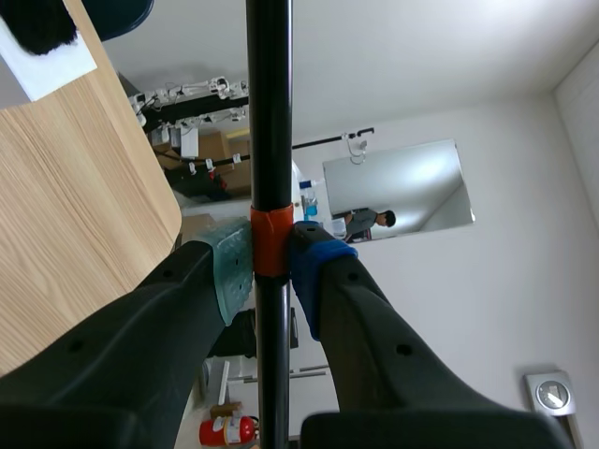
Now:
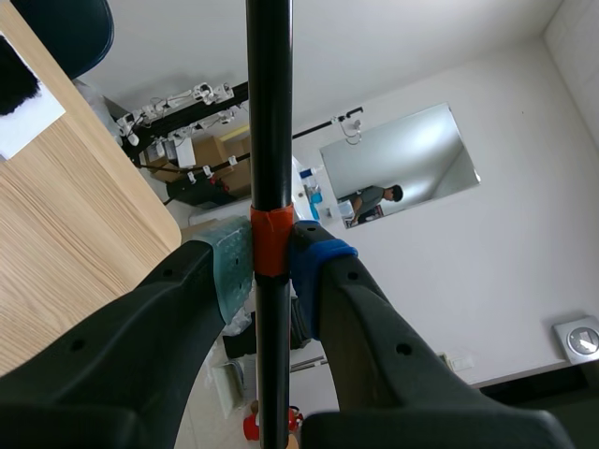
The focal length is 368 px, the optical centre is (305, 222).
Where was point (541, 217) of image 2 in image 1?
[528, 265]
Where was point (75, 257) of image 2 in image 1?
[75, 221]
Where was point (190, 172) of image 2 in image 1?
[191, 163]
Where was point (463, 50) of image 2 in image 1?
[478, 91]
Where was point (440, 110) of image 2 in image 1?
[445, 146]
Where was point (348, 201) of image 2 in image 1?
[342, 219]
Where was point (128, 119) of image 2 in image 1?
[139, 99]
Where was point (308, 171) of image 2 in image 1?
[308, 183]
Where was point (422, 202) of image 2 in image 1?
[413, 232]
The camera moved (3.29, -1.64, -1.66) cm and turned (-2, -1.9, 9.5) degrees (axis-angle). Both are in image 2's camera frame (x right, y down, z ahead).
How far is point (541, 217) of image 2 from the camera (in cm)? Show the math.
Same point in image 1: (528, 265)
Lens distortion: small
With the camera's turn undone = (528, 265) rotated by (2, 1.9, -9.5) degrees = (548, 214)
Disparity in x = 548 - 541 = 7 px, too small to triangulate
Estimated depth ~ 239.3 cm
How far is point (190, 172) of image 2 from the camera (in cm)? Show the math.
Same point in image 1: (191, 163)
Lens distortion: small
With the camera's turn undone = (191, 163) rotated by (2, 1.9, -9.5) degrees = (194, 169)
Disparity in x = 194 - 190 = 4 px, too small to triangulate
Estimated depth ~ 192.9 cm
